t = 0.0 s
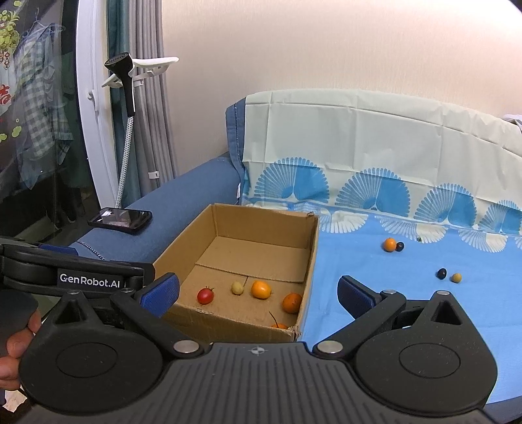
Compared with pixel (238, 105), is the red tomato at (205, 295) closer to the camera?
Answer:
yes
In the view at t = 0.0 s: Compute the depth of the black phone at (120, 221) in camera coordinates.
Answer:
485 millimetres
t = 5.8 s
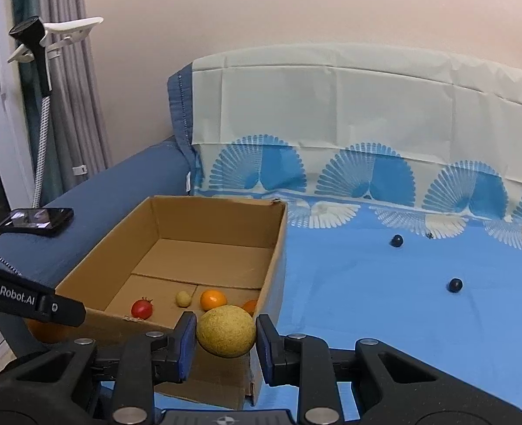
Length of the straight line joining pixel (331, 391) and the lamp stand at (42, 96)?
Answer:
1055 millimetres
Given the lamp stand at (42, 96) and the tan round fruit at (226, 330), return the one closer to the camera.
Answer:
the tan round fruit
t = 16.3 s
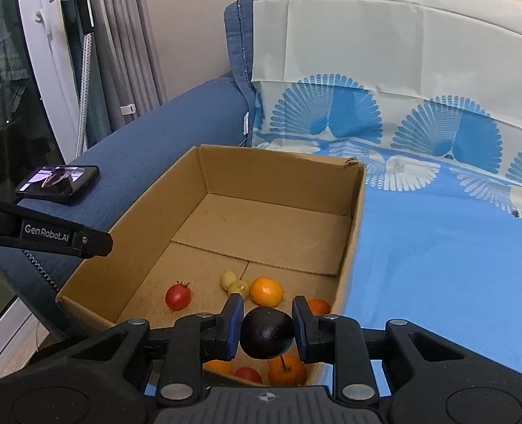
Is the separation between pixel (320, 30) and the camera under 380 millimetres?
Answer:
no
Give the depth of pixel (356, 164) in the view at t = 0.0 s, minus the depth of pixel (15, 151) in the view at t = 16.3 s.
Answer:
-540 millimetres
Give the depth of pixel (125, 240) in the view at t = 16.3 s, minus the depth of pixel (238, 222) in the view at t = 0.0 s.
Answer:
-265 millimetres
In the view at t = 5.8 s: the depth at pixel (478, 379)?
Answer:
353 millimetres
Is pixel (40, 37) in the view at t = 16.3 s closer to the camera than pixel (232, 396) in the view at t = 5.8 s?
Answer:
no
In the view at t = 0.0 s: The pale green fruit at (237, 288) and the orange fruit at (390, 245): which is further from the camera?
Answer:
the orange fruit
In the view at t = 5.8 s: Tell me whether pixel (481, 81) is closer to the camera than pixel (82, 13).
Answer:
yes
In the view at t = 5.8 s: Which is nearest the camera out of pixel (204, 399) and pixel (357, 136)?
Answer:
pixel (204, 399)
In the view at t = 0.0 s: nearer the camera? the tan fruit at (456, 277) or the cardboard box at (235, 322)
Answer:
the cardboard box
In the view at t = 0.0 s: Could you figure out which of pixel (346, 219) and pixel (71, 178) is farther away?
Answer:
pixel (71, 178)
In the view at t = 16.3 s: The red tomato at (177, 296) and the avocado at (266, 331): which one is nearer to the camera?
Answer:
the avocado
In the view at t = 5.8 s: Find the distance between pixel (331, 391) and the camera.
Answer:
65 millimetres
